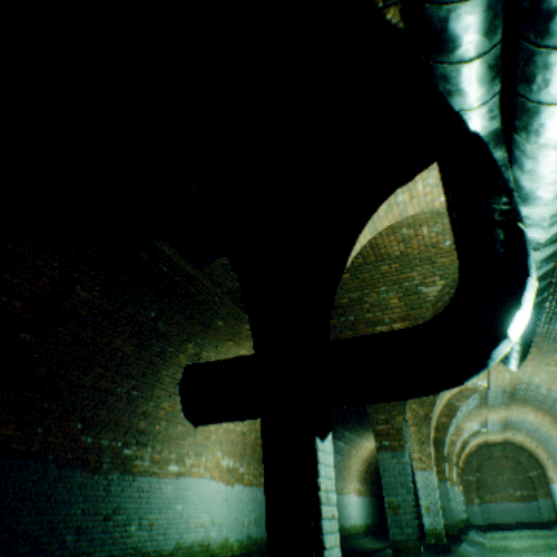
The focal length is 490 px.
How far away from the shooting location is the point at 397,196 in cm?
521

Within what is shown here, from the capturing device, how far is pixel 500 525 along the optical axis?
27.9 m

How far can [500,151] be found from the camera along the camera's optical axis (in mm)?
4282

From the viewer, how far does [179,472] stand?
35.2 ft

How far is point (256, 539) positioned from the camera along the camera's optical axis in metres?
13.6

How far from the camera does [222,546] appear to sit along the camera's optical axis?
38.9 ft

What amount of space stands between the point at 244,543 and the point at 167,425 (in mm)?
4787

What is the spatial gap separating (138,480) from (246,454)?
4.85 metres

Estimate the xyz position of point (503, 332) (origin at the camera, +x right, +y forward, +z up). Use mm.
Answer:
(1812, 3913, -434)

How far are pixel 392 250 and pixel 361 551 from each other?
54.3ft

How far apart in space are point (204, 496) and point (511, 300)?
9680 mm

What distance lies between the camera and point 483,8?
10.3 feet

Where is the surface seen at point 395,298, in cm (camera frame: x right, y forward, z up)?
(193, 805, -33)

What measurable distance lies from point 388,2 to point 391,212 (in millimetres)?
2253

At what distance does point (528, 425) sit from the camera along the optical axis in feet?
69.9

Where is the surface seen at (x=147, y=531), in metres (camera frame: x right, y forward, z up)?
(-2.46, 9.41, -4.77)

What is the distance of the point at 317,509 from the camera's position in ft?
11.4
